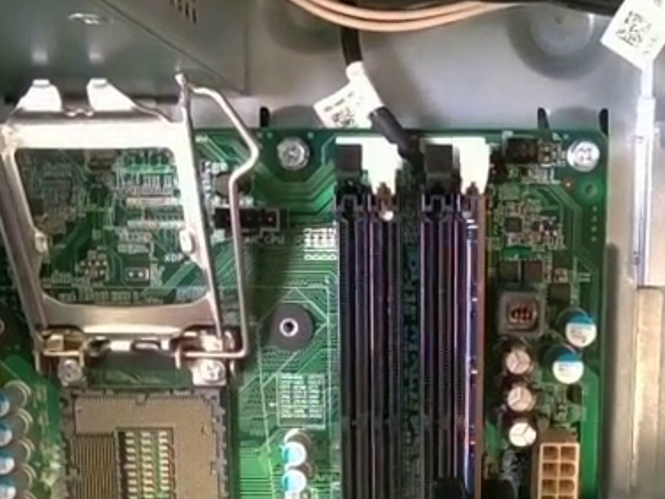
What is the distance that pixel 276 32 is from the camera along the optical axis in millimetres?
185

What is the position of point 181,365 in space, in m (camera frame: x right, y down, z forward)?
(-0.037, 0.029, 0.181)

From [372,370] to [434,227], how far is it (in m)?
0.037

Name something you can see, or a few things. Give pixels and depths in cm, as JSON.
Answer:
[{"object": "motherboard", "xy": [285, 384], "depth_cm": 18.1}]

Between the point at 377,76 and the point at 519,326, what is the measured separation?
73mm

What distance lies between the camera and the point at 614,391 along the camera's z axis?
0.596 ft

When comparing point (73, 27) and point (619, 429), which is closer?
point (73, 27)

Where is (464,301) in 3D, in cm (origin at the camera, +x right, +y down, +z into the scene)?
(3.0, 1.2, 15.8)

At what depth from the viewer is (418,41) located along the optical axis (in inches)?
7.11

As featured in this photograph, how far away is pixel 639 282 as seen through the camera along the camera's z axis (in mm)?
176

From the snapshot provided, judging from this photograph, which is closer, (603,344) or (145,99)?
(145,99)

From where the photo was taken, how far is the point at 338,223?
0.164 m

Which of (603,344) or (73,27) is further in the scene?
(603,344)

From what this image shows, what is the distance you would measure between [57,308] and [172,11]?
83mm

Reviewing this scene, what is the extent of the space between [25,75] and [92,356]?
0.222 ft

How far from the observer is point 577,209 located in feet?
0.558

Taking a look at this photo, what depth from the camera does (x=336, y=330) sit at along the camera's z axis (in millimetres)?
178

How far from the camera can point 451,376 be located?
6.28 inches
